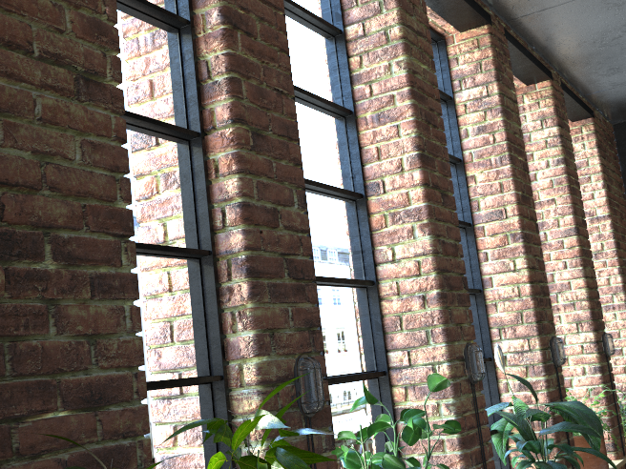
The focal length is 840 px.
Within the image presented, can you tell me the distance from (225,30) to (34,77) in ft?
2.37

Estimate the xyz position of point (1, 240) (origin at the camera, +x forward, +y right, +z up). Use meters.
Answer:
(1.42, -0.53, -0.01)

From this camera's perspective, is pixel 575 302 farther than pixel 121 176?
Yes

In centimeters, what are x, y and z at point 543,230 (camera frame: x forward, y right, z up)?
(537, 146, 3)

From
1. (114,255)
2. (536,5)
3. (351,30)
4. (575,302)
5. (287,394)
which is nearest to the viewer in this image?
(114,255)

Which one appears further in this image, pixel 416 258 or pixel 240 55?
pixel 416 258

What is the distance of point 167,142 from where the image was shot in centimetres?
210

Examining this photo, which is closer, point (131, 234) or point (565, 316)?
point (131, 234)

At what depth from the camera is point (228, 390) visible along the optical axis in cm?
206

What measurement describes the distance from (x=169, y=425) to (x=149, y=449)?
0.90ft

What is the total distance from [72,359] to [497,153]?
3.17 m

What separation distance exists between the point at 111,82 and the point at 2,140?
1.15ft

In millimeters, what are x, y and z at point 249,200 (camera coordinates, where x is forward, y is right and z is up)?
(2127, -161, 86)

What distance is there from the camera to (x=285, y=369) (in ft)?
6.91

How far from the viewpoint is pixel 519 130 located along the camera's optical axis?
451cm

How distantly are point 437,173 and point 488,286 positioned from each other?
113cm

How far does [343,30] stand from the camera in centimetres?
339

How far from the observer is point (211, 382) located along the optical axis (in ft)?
6.80

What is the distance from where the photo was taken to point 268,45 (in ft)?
7.70

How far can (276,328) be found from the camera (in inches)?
83.0

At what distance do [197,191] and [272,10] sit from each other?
610 millimetres

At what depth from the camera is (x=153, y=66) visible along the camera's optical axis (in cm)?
210

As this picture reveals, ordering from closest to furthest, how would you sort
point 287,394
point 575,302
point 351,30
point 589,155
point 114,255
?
point 114,255, point 287,394, point 351,30, point 575,302, point 589,155
